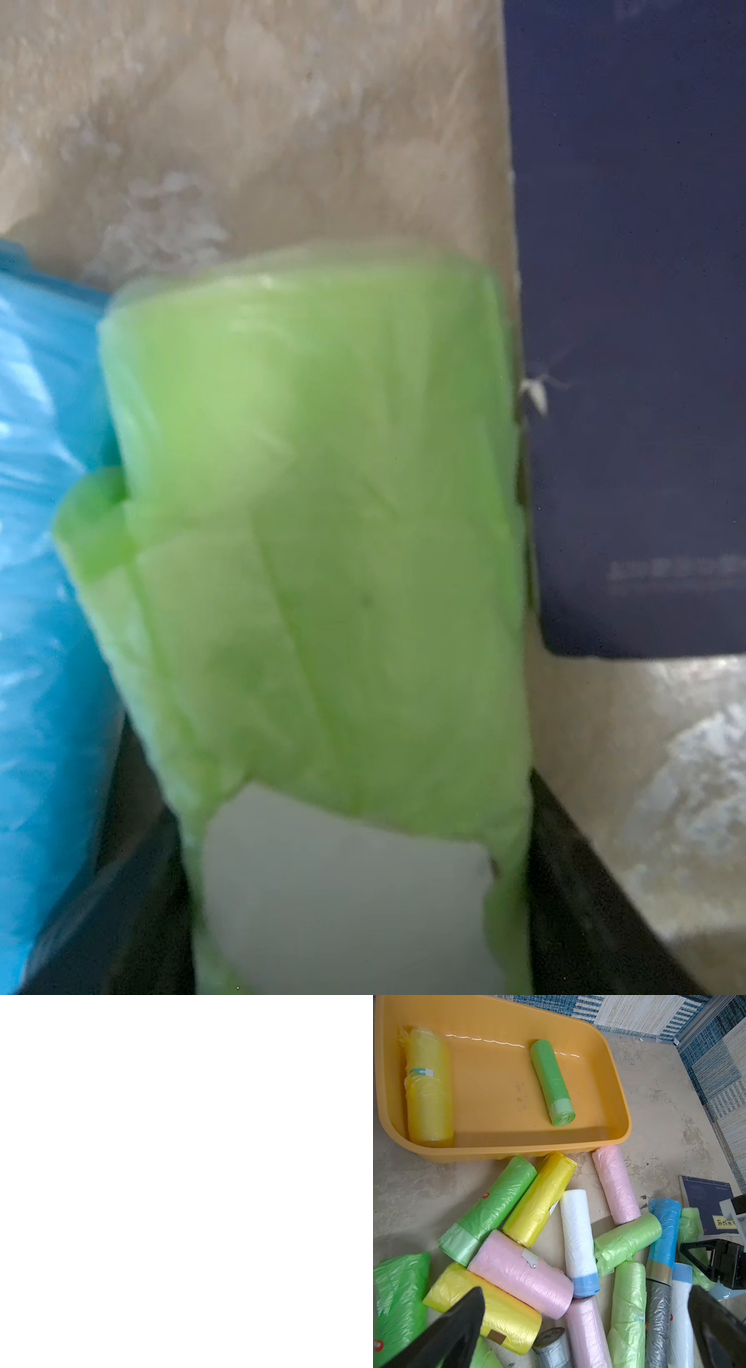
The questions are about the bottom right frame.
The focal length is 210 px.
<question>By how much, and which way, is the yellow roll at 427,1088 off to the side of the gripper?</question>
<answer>20.3 centimeters to the left.</answer>
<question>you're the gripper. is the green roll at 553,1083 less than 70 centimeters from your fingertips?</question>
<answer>Yes.</answer>
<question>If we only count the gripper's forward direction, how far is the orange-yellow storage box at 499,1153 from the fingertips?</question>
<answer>About 18.5 centimeters.</answer>
